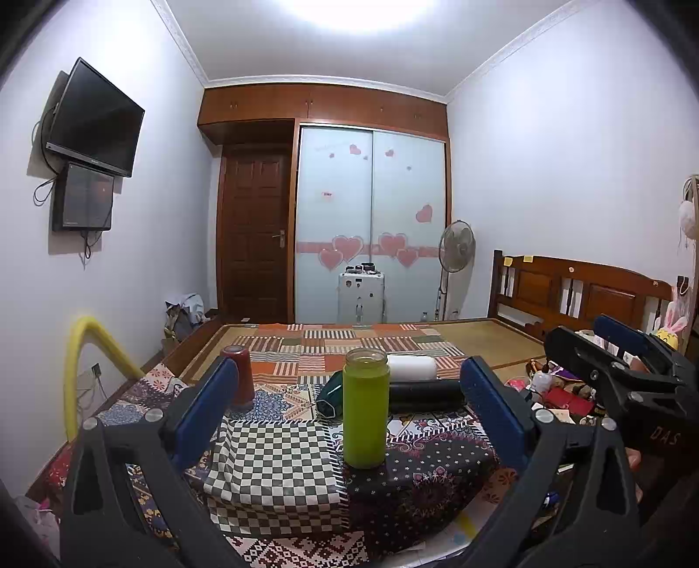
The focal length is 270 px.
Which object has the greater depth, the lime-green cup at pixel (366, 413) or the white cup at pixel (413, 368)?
the white cup
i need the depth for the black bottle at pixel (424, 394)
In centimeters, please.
45.1 centimeters
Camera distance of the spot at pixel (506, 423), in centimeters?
7.4 centimeters
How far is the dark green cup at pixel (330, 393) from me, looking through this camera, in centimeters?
44.7 centimeters
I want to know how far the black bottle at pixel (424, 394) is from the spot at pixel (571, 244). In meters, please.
1.295 meters
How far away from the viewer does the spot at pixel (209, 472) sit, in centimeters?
26.3 centimeters
